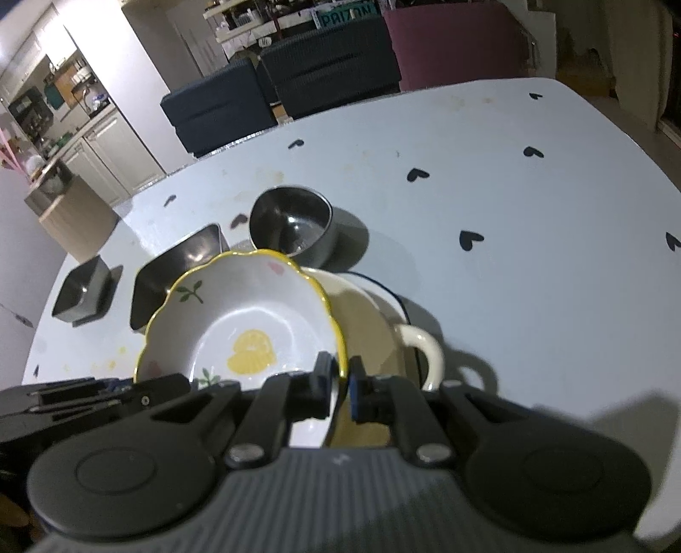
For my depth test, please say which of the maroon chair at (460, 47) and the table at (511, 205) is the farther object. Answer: I think the maroon chair.
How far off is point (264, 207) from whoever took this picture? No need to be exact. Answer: I'd say 35 cm.
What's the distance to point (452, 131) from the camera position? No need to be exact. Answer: Roughly 40 cm from the viewpoint.
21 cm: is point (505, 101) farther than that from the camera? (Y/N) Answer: Y
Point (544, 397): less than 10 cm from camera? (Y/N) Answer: N
